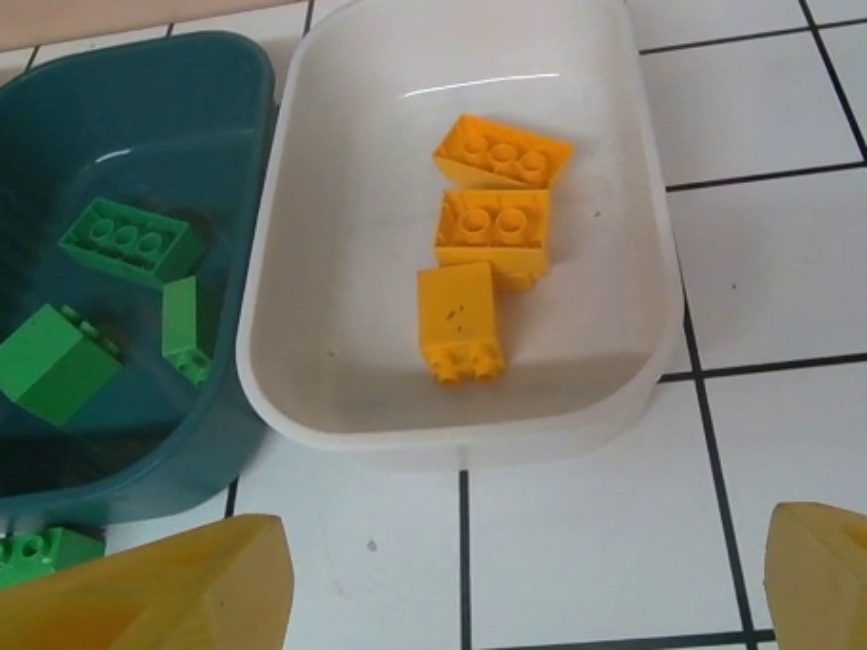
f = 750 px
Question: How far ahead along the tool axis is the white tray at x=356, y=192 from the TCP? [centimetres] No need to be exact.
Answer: 30 cm.

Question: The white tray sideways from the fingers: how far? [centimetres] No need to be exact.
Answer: Left by 8 cm.

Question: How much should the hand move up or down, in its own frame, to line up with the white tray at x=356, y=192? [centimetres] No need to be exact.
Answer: Down by 6 cm.

